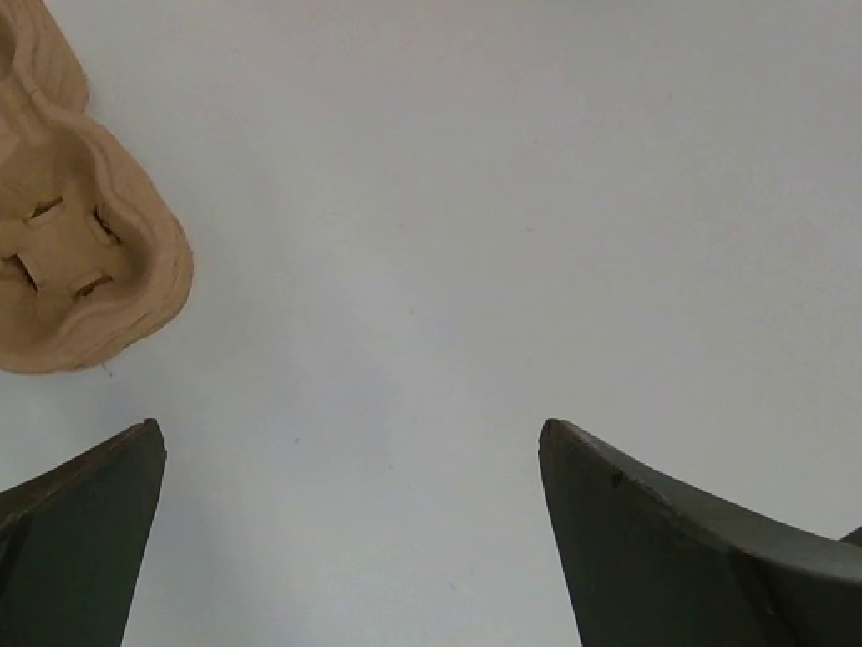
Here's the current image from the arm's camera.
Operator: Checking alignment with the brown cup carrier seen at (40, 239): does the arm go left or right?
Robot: Left
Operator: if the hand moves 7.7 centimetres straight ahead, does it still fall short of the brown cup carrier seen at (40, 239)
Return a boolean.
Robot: True
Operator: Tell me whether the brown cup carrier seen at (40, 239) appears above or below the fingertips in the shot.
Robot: Above
